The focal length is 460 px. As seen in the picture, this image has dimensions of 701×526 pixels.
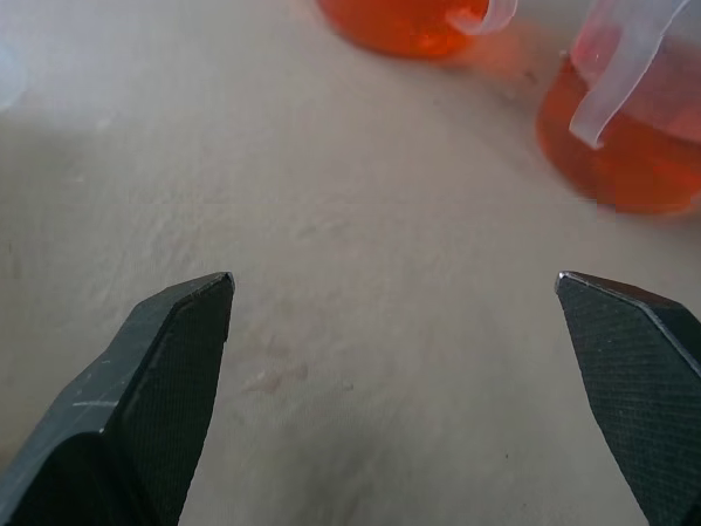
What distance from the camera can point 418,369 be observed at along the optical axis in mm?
127

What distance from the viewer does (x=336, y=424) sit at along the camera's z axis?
0.382 feet

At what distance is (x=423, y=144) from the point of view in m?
0.18

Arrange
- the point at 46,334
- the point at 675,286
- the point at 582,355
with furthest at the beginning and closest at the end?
the point at 675,286 > the point at 46,334 > the point at 582,355

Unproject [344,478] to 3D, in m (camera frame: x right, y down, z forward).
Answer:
(-0.001, 0.051, 0.109)

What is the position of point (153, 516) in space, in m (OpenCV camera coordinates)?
(-0.027, 0.035, 0.063)

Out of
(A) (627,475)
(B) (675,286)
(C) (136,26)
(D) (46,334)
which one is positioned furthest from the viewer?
(C) (136,26)

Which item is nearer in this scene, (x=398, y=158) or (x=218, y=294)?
(x=218, y=294)

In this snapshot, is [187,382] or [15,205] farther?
[15,205]

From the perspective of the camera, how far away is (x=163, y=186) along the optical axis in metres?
0.15

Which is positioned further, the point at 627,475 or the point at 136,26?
the point at 136,26

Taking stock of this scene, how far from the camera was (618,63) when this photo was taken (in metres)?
0.14

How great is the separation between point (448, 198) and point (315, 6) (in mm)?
131

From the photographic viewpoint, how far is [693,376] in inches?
2.43

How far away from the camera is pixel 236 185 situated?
0.16 metres

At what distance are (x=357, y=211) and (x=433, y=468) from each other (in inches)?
3.26

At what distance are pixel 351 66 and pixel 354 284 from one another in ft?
0.37

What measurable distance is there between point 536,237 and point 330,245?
0.07 m

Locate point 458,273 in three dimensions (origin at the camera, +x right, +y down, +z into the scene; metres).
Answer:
(0.034, 0.003, 0.147)

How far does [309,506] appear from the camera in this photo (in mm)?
105

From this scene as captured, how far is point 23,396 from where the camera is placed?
109mm

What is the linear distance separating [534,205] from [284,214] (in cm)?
9.1

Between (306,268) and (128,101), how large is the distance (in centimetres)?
9.7
